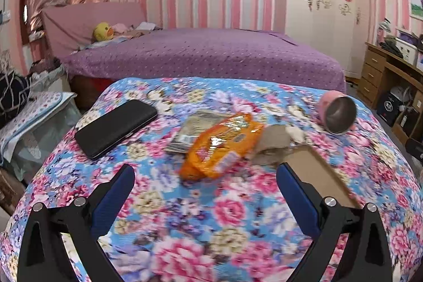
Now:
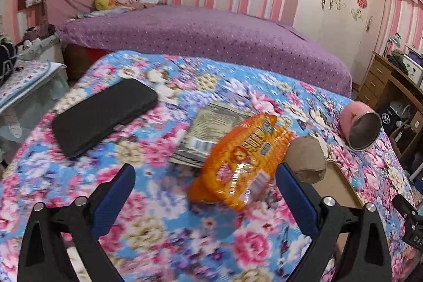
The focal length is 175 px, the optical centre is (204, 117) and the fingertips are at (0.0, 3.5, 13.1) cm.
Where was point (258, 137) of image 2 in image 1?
[234, 130]
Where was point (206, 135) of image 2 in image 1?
[192, 132]
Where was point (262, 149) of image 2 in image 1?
[236, 138]
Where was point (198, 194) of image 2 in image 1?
[186, 171]
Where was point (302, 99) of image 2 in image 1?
[280, 98]
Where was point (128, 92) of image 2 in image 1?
[132, 109]
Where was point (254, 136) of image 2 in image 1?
[230, 130]
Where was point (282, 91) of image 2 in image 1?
[261, 94]
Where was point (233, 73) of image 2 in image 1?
[218, 85]
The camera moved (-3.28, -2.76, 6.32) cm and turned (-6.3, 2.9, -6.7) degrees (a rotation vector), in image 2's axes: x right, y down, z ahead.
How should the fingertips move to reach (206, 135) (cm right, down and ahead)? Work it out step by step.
In image 1: (192, 132)
Lens distortion: small
Without the rotation = (192, 132) rotated by (6.3, -2.9, 6.7) degrees = (183, 111)
Parallax in y = 111 − 135 = -24 px
Pixels from centre = 111 − 117 = -6 px
Depth = (focal length × move down − pixels from centre × move ahead) ÷ parallax = (175 × (-2.76) − (-6) × 6.32) ÷ (-24) = (-483 − (-37.92)) ÷ (-24) = -445.08 ÷ (-24) = 18.5 cm
Right of the camera = (x − centre x) × depth ÷ focal length = (206 − 204) × 18.5 ÷ 175 = 0.2 cm
Down from the camera = (y − centre y) × depth ÷ focal length = (135 − 117) × 18.5 ÷ 175 = 1.9 cm
Offset = (right, down, depth) − fingertips = (0.2, 1.9, 18.5) − (0.0, 3.5, 13.1) = (0.2, -1.6, 5.4) cm
Would closing now pinch that exact spot? no
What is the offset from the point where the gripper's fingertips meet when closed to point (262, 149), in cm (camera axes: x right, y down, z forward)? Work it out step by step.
In image 1: (236, 138)
Lens distortion: too large to triangulate
Depth ≈ 17.6 cm
Right of the camera ≈ 6.2 cm
Down from the camera ≈ 3.5 cm
Offset = (right, down, depth) − fingertips = (6.2, 3.5, 17.6) − (0.0, 3.5, 13.1) = (6.2, 0.0, 4.5) cm
Would closing now pinch that exact spot? no
